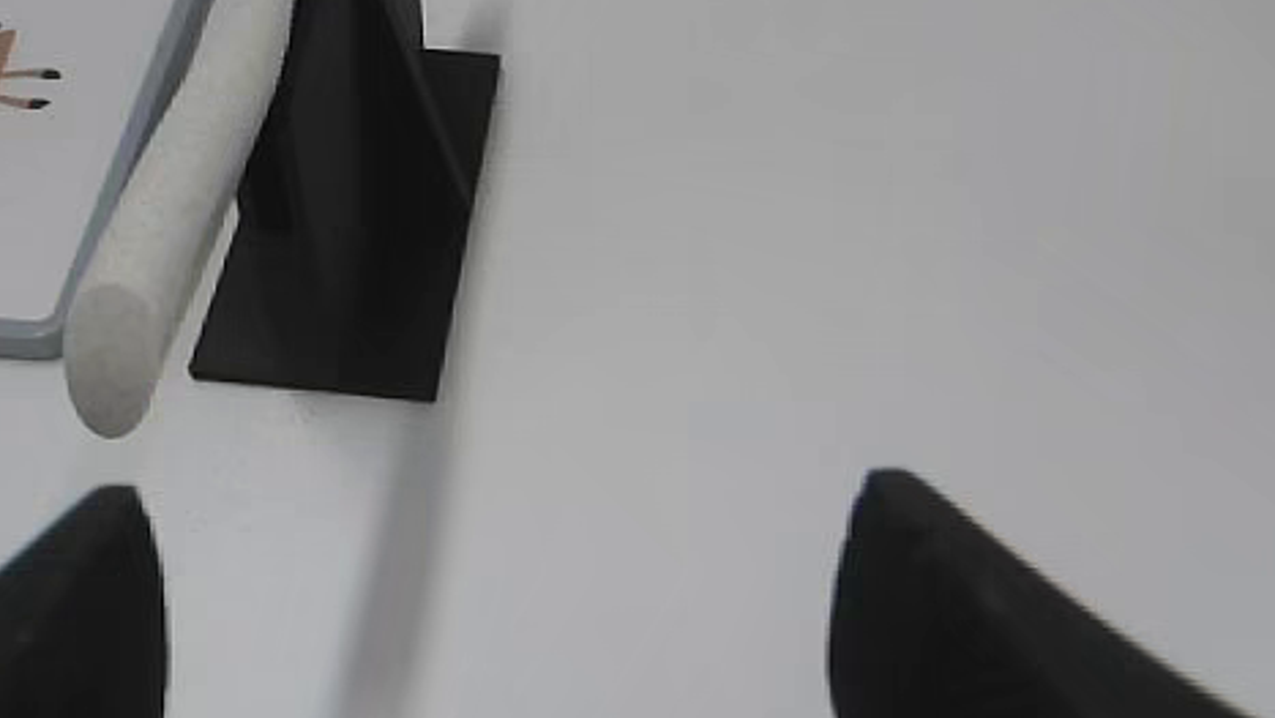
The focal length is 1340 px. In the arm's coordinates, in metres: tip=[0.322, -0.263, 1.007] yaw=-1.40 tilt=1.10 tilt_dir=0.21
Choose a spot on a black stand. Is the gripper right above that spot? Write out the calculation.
Black stand: pixel (356, 225)
Going straight down, the gripper lands: below the image
Offset right in the image ≈ -0.055 m
Offset up in the image ≈ 0.217 m
Image right, in the arm's axes = (cos(yaw), sin(yaw)) = (cos(-1.40), sin(-1.40)) = (0.170, -0.985)
Image up, in the arm's axes = (-sin(yaw), cos(yaw)) = (0.985, 0.170)
Move = offset right · image right + offset up · image up = -0.055 · (0.170, -0.985) + 0.217 · (0.985, 0.170) = (0.204, 0.091) m
Target = tip + move = (0.322, -0.263) + (0.204, 0.091) = (0.526, -0.172) m
Distance to move = √(0.204² + 0.091²) = 0.223 m
Lined up (within 0.02 m)? 0.223 ≥ 0.02, so no
